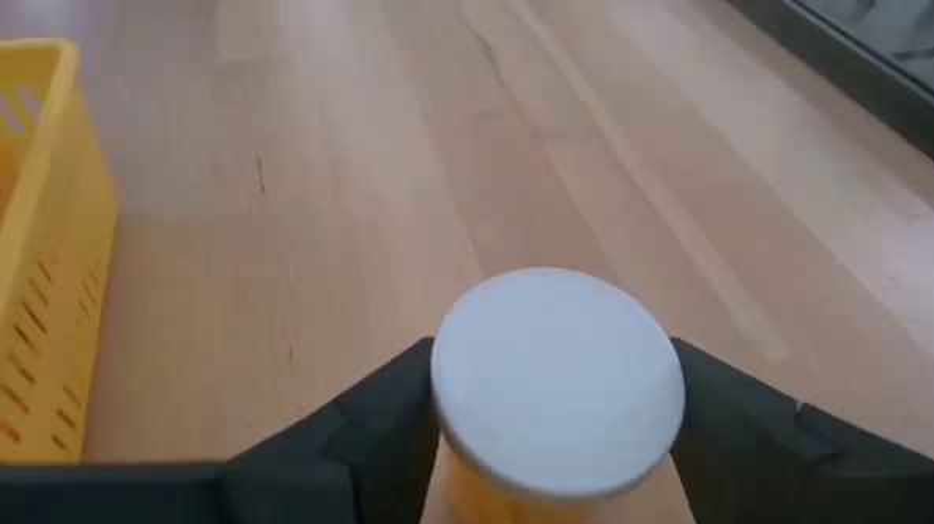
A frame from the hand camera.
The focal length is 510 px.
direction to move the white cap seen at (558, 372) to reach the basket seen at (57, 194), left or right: left
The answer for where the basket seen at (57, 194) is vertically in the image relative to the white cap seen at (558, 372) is up.
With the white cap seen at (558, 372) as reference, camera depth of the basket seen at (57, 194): farther.
